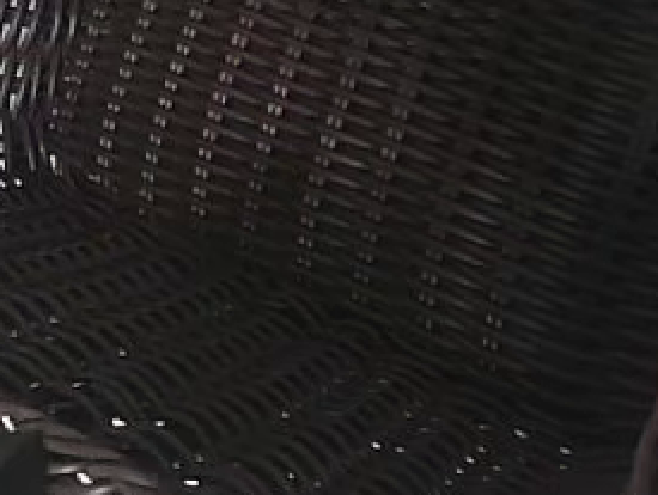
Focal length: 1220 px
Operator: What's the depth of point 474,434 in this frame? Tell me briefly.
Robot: In this image, the depth of point 474,434 is roughly 0.298 m.
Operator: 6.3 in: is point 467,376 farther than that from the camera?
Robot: Yes
